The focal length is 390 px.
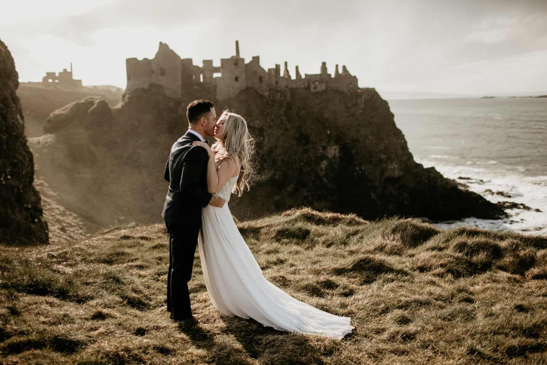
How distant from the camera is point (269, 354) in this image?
471 cm

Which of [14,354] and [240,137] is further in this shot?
[240,137]

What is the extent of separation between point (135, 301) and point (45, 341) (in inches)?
74.0

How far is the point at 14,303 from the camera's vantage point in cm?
548

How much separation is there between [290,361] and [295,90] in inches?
1717

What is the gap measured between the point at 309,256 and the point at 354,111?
39.2 m

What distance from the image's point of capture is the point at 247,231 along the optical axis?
10812 mm

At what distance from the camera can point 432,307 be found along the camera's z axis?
6238mm

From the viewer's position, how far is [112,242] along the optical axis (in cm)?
988

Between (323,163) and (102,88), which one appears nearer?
(323,163)

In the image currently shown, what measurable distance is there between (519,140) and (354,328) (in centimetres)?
2990

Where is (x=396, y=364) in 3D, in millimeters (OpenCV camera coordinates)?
(1431, 2124, 4598)

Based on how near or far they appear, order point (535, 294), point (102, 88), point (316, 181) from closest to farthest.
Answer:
1. point (535, 294)
2. point (316, 181)
3. point (102, 88)

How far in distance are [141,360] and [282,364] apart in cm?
162

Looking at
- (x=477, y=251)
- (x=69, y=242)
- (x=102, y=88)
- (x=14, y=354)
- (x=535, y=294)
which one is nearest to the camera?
(x=14, y=354)

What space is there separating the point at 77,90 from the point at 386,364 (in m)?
66.0

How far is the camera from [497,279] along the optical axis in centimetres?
743

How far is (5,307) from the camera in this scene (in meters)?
5.35

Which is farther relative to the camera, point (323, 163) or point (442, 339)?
point (323, 163)

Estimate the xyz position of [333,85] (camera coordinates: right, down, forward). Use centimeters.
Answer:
(708, -1145, 4678)

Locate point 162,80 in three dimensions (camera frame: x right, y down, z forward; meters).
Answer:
(-11.43, -10.49, 40.41)

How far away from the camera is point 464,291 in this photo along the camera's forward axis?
6859 millimetres

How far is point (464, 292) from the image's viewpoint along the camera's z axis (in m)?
6.85
